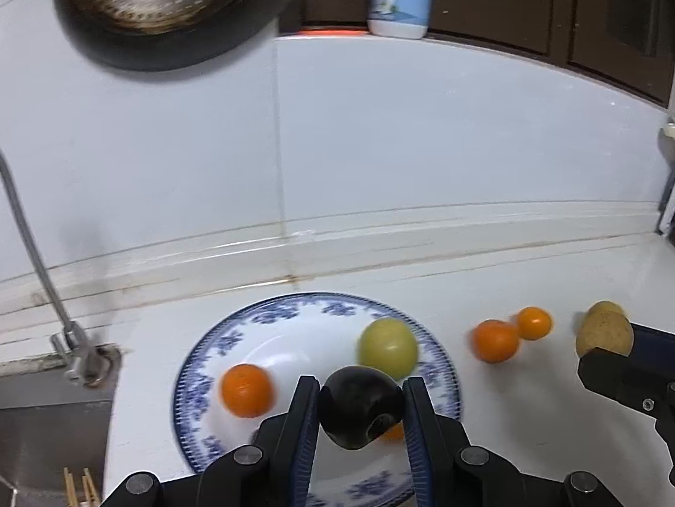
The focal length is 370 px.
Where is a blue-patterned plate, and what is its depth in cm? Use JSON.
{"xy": [293, 334], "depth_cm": 30.8}
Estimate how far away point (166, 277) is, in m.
0.333
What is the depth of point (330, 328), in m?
0.314
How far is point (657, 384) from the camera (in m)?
0.095
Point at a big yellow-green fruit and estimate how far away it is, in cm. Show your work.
Position in the image: (386, 345)
Edge pixels: (362, 334), (417, 358)
Span in pixels = sqrt((417 - 362)**2 + (358 - 334)**2) = 60 px
Real span ~ 4.4 cm
Distance = focal length * real span / span in pixels = 370 * 4.4 / 60 = 27.1 cm
